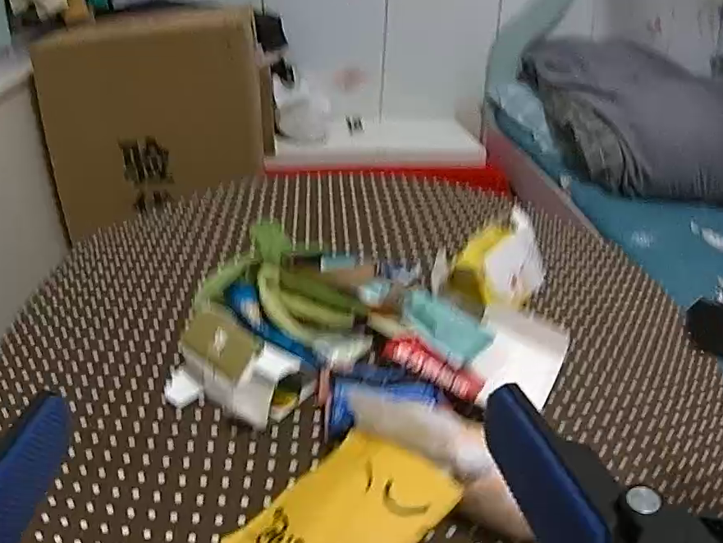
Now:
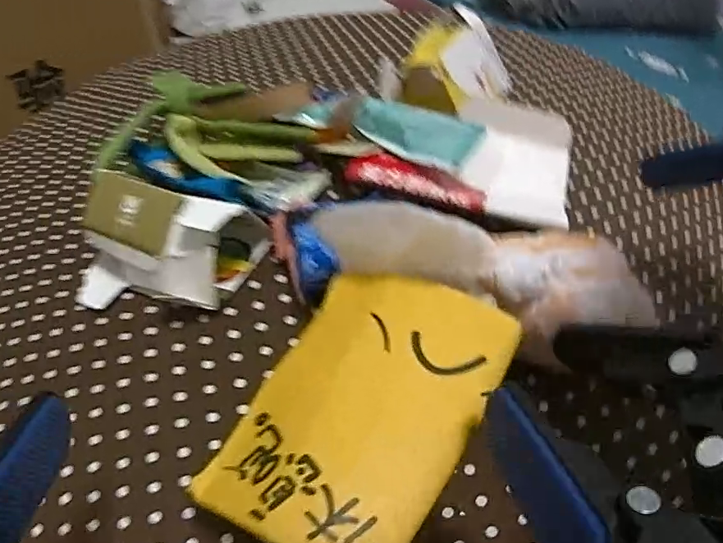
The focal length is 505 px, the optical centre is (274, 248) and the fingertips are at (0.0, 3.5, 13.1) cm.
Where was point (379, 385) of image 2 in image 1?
[357, 507]
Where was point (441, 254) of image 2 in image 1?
[422, 434]
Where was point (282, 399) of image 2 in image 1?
[294, 501]
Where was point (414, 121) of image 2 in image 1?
[445, 319]
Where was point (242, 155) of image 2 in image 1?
[310, 313]
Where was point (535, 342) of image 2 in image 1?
[473, 505]
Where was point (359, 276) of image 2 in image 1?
[365, 436]
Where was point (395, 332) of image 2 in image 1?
[377, 477]
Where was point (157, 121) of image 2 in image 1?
[252, 267]
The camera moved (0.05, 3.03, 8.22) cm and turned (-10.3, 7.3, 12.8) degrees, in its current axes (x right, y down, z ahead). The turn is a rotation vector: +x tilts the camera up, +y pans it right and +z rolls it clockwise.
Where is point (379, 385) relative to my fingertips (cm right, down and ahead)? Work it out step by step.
In image 1: (357, 507)
Lens distortion: too large to triangulate
Depth by eye ≈ 13.3 cm
Right of the camera ≈ 2.9 cm
Down from the camera ≈ 3.7 cm
From the fingertips = (right, down, depth) - fingertips = (2.9, 3.7, 13.3) - (0.0, 3.5, 13.1) = (2.9, 0.2, 0.2) cm
Between the fingers? maybe
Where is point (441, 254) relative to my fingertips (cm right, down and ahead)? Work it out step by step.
In image 1: (422, 434)
Lens distortion: too large to triangulate
Depth by eye ≈ 15.5 cm
Right of the camera ≈ 5.3 cm
Down from the camera ≈ 0.2 cm
From the fingertips = (right, down, depth) - fingertips = (5.3, 0.2, 15.5) - (0.0, 3.5, 13.1) = (5.3, -3.3, 2.4) cm
Between the fingers? no
